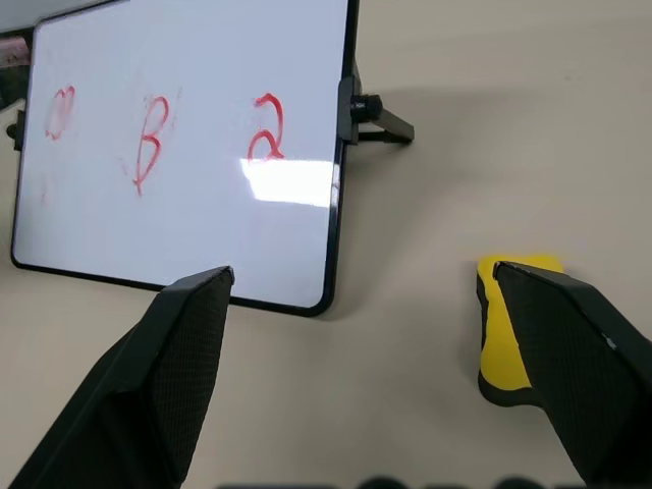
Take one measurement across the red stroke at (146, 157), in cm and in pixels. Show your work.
Real span ≈ 6.3 cm
Edges: (138, 194), (161, 97)
Span in pixels = √((161 - 138)² + (194 - 97)²) = 100 px
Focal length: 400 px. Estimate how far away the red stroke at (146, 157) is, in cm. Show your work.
Distance from the camera = focal length × real span / span in pixels = 400 × 6.3 / 100 = 25.2 cm
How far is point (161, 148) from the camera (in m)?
0.25
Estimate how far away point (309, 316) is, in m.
0.21
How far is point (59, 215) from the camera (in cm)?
28.5
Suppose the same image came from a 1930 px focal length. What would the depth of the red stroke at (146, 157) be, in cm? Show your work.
Distance from the camera = focal length × real span / span in pixels = 1930 × 6.3 / 100 = 121.6 cm
